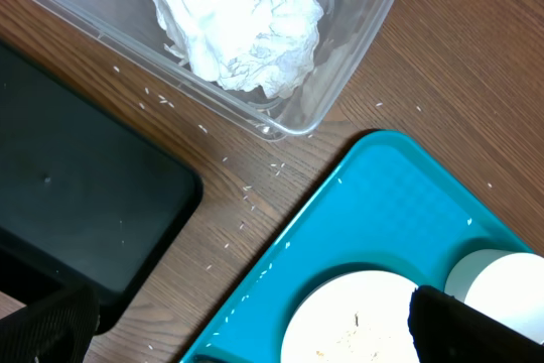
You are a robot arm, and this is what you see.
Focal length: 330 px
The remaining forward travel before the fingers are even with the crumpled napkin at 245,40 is 25 centimetres.
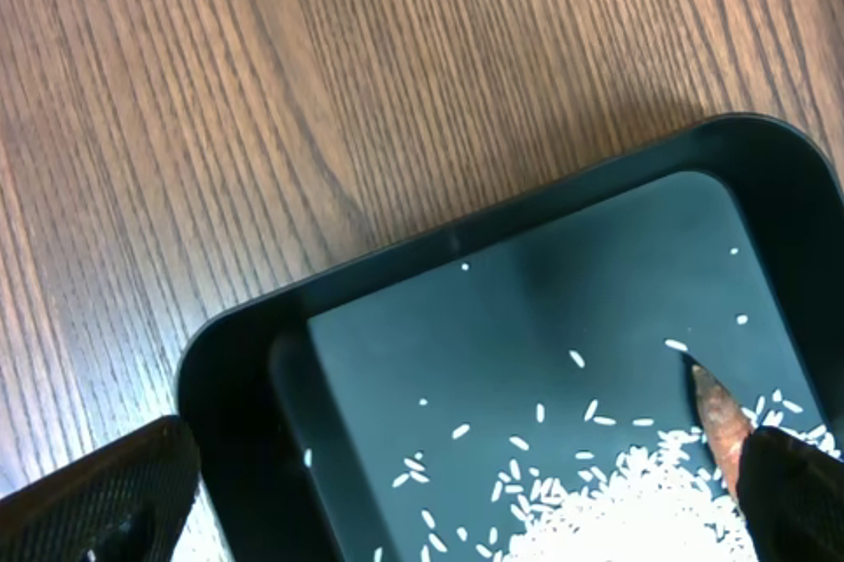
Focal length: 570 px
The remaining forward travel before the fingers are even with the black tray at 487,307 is 9 centimetres.
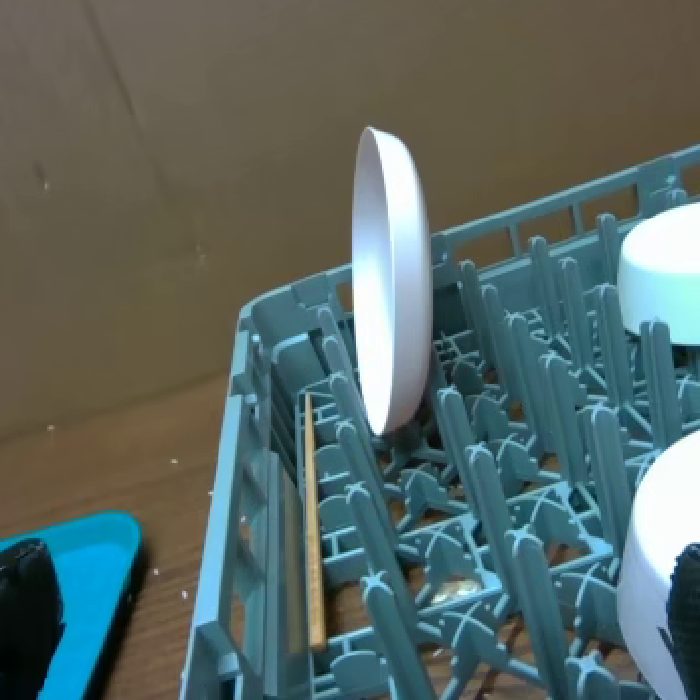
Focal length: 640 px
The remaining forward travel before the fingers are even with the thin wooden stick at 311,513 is 22 centimetres.
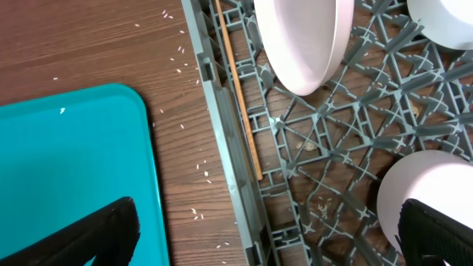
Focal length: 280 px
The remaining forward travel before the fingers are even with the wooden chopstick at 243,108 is 24 centimetres.
